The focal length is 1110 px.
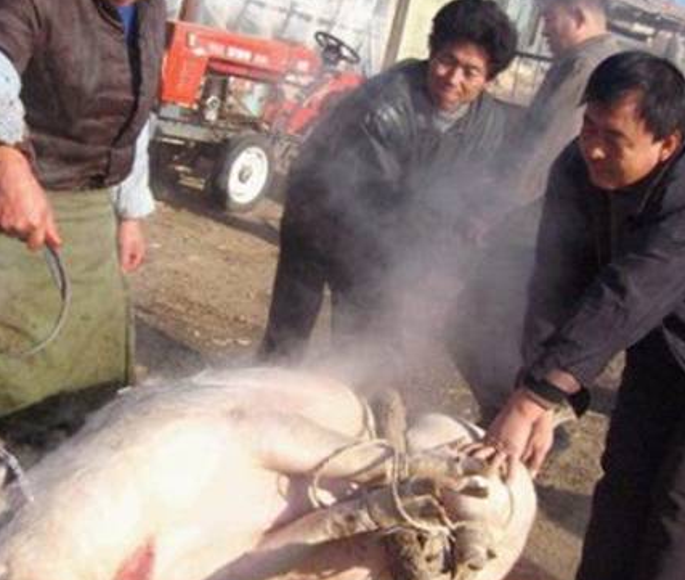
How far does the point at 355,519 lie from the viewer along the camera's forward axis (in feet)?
9.03

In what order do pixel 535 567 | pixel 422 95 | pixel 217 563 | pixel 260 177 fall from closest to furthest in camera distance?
pixel 217 563 → pixel 535 567 → pixel 422 95 → pixel 260 177

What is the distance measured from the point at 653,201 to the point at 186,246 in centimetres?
590

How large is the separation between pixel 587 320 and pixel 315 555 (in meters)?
1.00

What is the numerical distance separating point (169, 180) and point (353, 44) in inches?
230

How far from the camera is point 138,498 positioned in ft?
8.22

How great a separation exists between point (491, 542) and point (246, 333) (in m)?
4.28

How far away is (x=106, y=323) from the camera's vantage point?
3.32 meters

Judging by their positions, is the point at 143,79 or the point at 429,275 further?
the point at 429,275

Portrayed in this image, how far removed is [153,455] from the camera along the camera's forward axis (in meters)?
2.58

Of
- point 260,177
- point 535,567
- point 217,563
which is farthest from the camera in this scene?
point 260,177

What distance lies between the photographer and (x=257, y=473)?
9.17 ft

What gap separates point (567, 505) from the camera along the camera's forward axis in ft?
18.3

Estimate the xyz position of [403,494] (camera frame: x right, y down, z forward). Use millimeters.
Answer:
(148, 498, 2725)

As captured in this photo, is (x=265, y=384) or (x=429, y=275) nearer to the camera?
(x=265, y=384)

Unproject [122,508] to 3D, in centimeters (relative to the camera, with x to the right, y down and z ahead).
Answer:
(-49, 49, 247)

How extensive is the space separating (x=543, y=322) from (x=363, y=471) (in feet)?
4.53

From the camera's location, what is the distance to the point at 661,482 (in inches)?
149

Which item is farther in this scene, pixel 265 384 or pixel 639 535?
pixel 639 535

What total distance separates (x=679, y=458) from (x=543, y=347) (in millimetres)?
843

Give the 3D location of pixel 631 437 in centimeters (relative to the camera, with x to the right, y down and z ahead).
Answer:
(100, 51, 391)

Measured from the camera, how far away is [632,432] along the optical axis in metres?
3.91

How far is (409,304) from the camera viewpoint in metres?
4.84
